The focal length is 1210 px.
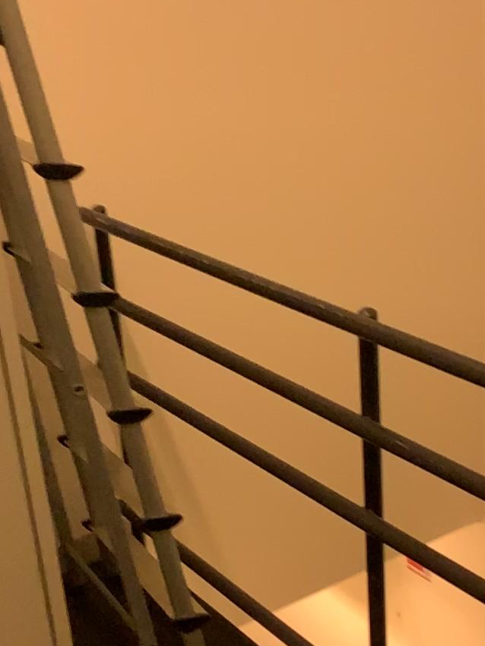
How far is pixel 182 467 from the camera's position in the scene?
3.15 metres

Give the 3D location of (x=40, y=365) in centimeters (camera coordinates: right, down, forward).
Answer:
(-40, 9, 244)

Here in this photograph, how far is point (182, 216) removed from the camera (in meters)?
2.92

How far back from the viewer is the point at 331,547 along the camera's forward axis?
355cm

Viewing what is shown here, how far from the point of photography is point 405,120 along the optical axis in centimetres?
321

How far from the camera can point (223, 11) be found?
283 centimetres

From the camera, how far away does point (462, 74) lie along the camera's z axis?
329cm

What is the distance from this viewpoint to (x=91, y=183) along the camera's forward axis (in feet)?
9.04

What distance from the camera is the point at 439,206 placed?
338 centimetres

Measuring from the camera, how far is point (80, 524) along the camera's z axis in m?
2.51

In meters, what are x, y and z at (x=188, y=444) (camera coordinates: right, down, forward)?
(-0.14, 0.31, 3.09)
